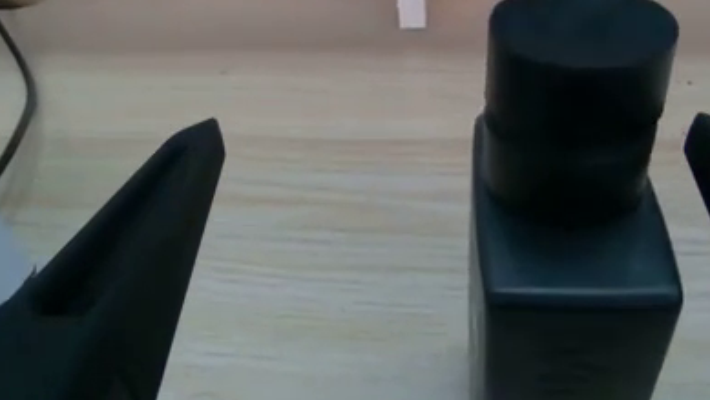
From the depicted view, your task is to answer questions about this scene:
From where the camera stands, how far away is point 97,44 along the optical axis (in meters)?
0.432

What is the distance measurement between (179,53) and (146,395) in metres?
0.351

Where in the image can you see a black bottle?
[574, 198]

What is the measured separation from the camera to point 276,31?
41.0cm

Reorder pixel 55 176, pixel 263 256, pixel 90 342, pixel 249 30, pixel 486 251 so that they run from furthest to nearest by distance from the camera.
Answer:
pixel 249 30, pixel 55 176, pixel 263 256, pixel 486 251, pixel 90 342

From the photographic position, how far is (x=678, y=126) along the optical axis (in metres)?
0.279

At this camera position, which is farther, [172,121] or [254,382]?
[172,121]

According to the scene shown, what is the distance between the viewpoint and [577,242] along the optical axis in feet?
0.333

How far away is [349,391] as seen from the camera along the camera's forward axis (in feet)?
0.677

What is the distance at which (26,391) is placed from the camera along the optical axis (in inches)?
2.77

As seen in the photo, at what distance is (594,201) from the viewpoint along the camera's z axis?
9.9 cm

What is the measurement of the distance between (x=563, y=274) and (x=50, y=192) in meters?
0.284

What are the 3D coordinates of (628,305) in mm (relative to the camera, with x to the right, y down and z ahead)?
(45, 17, 95)

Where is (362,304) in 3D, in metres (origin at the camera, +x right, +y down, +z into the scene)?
(0.003, 0.040, 0.231)

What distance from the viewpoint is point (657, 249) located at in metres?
0.098

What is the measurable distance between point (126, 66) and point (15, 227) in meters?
0.146

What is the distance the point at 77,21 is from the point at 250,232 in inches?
11.86

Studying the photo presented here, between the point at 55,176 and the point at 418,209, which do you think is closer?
the point at 418,209
